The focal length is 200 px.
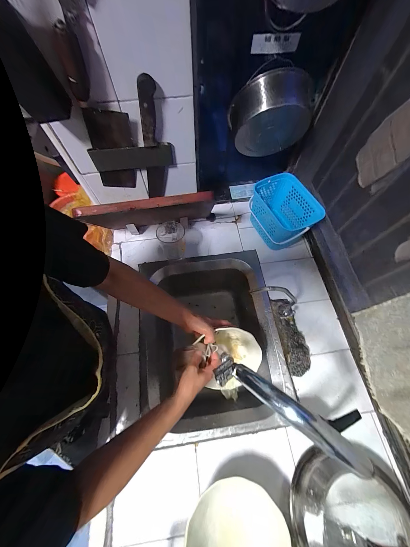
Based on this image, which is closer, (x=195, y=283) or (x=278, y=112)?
(x=278, y=112)

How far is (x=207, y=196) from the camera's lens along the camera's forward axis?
0.478 m

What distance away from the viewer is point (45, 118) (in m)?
0.377

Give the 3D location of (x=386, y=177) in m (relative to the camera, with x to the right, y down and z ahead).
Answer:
(0.457, -0.240, 0.506)

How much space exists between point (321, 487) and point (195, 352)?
1.247ft

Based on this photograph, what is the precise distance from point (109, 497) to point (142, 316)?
0.377 metres

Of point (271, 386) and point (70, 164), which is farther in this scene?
point (70, 164)

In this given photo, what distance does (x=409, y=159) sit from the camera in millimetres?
453

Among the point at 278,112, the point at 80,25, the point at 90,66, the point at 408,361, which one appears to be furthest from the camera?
the point at 278,112

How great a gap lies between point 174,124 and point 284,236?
421 mm

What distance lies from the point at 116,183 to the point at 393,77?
0.732m

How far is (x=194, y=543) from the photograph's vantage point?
1.226 ft

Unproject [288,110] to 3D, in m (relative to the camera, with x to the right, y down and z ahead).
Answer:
(0.184, -0.358, 0.443)

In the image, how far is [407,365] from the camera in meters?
0.396

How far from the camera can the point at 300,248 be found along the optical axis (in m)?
0.696

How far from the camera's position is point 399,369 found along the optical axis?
1.382 ft

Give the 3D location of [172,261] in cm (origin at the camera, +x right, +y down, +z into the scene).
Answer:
(-10.9, -3.9, 67.4)

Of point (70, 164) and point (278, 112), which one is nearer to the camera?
point (278, 112)

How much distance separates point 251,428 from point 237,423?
3.4cm

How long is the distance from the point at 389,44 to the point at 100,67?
0.620 metres

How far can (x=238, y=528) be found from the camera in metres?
0.407

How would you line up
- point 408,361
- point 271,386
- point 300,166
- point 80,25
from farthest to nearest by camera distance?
point 300,166 → point 408,361 → point 80,25 → point 271,386

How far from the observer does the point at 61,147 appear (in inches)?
18.45
